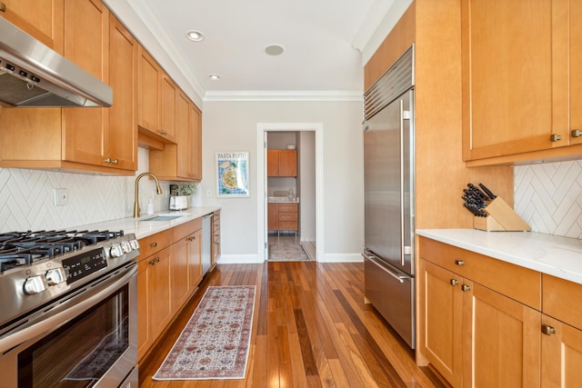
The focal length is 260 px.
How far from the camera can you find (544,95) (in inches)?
49.1

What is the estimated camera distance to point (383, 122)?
2.11 m

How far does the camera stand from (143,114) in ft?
7.44

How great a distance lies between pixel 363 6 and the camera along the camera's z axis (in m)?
2.20

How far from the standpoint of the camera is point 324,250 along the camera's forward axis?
4.18 m

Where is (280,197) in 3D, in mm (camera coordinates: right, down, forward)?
(-285, 99, 7160)

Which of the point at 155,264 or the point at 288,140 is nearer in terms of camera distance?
the point at 155,264

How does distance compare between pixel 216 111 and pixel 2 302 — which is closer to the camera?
pixel 2 302

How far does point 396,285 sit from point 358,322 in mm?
599

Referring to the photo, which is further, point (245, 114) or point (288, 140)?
point (288, 140)

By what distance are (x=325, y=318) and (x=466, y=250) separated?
1.46m

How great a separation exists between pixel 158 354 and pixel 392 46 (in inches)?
113

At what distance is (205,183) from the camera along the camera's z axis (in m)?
4.14

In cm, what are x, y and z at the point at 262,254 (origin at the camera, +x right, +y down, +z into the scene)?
(-45, 96, 415)

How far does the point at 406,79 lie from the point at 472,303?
1431 millimetres

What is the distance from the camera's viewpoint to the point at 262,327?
2.23m

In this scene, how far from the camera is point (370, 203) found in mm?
2402

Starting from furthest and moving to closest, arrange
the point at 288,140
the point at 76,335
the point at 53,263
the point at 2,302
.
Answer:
1. the point at 288,140
2. the point at 76,335
3. the point at 53,263
4. the point at 2,302

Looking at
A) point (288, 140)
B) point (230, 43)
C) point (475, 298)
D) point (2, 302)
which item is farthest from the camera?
point (288, 140)

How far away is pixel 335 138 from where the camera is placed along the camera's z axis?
164 inches

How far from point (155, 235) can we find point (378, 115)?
197 cm

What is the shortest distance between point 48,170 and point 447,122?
8.39ft

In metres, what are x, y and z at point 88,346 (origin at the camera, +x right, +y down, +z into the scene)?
(-0.87, 0.66, 1.14)
